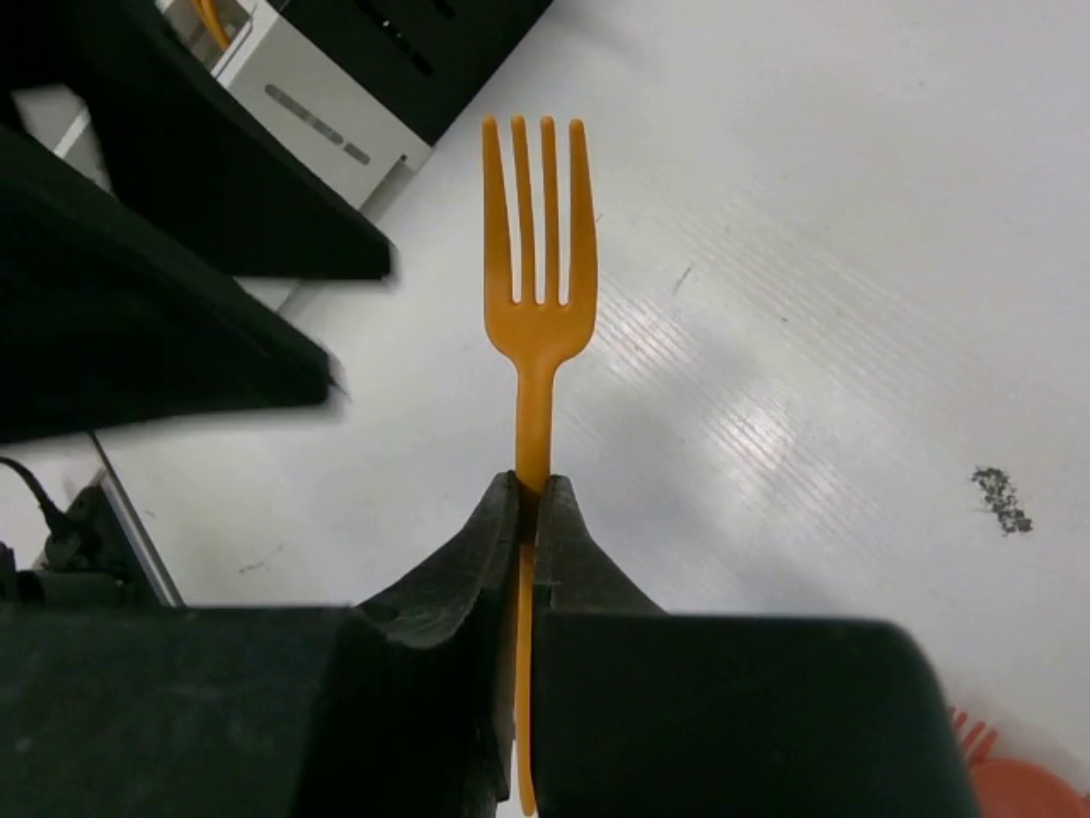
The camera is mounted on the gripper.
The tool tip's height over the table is 191 mm.
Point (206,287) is 247 mm above the table.
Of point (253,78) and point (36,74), point (253,78) is lower.
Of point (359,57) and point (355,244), point (359,57) is lower.
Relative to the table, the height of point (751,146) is 0 mm.
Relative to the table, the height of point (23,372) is 259 mm.
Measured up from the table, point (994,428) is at 0 mm.
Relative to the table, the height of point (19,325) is 263 mm.
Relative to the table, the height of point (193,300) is 249 mm.
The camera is 324 mm above the table.
